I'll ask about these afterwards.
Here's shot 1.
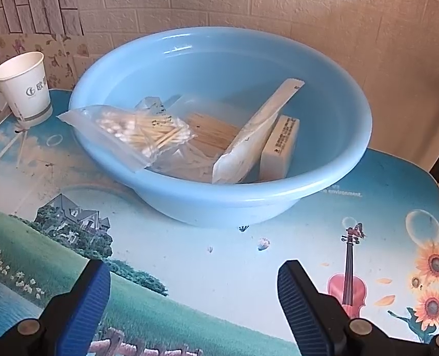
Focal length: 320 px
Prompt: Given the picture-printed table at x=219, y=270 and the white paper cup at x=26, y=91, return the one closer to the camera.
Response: The picture-printed table.

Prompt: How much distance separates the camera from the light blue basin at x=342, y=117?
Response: 260 mm.

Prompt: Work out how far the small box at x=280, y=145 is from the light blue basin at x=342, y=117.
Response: 62 mm.

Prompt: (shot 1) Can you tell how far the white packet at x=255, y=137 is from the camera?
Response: 275 mm.

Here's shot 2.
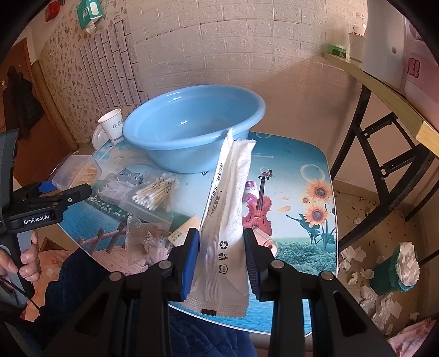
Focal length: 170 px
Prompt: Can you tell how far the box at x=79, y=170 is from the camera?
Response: 158 mm.

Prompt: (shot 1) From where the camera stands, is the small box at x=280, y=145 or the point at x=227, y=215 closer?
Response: The point at x=227, y=215.

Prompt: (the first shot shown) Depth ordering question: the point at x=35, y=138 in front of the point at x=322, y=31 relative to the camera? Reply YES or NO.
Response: YES.

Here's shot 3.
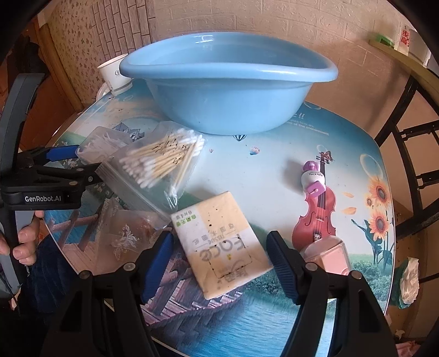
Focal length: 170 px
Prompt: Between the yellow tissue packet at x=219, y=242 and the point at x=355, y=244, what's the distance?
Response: 131 mm.

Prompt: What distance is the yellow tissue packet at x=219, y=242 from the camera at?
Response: 101 mm.

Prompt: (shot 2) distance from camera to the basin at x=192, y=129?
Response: 370 mm.

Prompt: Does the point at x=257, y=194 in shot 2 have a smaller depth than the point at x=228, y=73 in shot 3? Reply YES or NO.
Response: NO.

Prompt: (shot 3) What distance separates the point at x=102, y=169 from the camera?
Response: 119 mm.

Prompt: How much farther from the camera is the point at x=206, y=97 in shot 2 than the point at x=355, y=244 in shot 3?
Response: 239 mm.

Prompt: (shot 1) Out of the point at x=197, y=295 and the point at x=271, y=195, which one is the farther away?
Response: The point at x=197, y=295.

